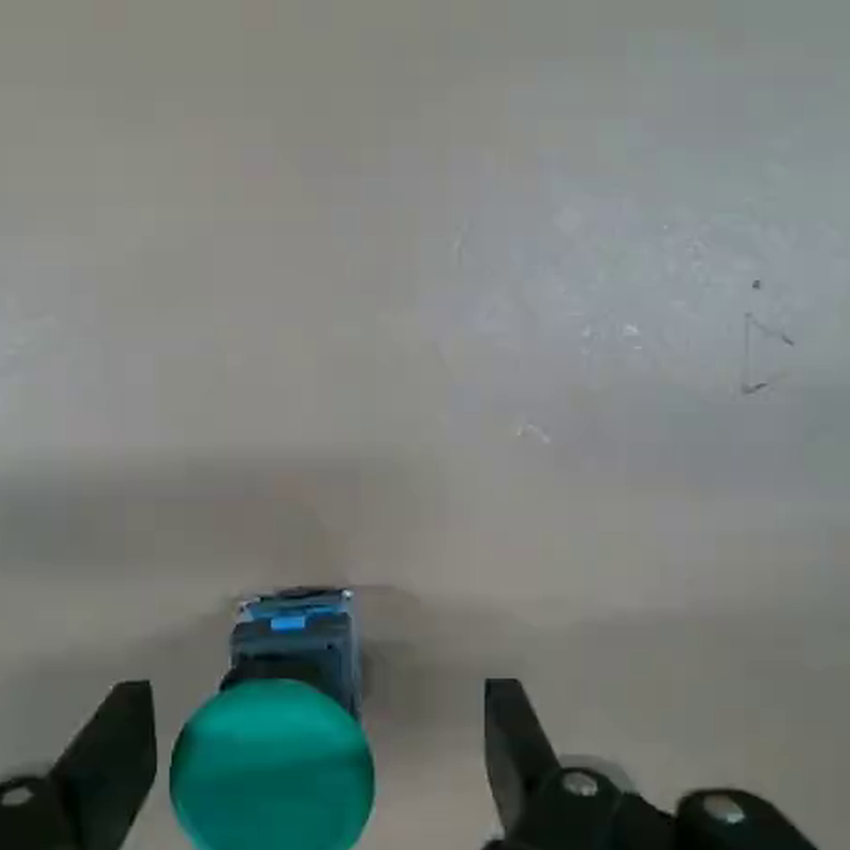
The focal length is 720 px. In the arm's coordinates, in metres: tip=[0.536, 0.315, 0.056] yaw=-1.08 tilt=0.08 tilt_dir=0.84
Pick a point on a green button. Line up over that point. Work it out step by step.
Green button: at (273, 764)
Going straight down, the gripper lands at: (324, 695)
Offset right in the picture ≈ -0.008 m
Offset up in the picture ≈ -0.004 m
Picture right, in the arm's axes = (cos(yaw), sin(yaw)) = (cos(-1.08), sin(-1.08)) = (0.471, -0.882)
Picture up, in the arm's axes = (-sin(yaw), cos(yaw)) = (0.882, 0.471)
Move = offset right × picture right + offset up × picture up = -0.008 × (0.471, -0.882) + (-0.004) × (0.882, 0.471) = (-0.007, 0.005) m
New position = tip + move = (0.536, 0.315) + (-0.007, 0.005) = (0.529, 0.320) m
Distance to move = √((-0.007)² + 0.005²) = 0.009 m
Lined up already (within 0.02 m)? 0.009 < 0.02, so yes
